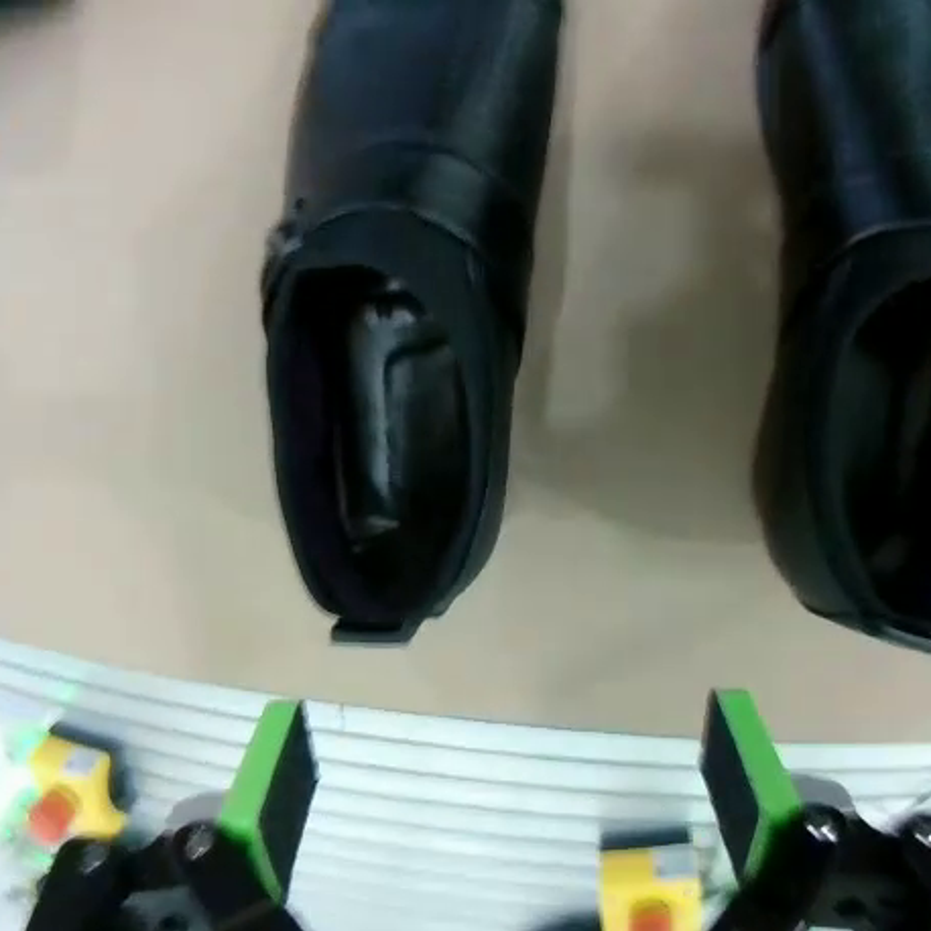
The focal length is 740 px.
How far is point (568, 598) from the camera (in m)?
0.308
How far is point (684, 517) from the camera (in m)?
0.289
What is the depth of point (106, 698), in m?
0.550
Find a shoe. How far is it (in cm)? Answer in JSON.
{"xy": [401, 253], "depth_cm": 16.8}
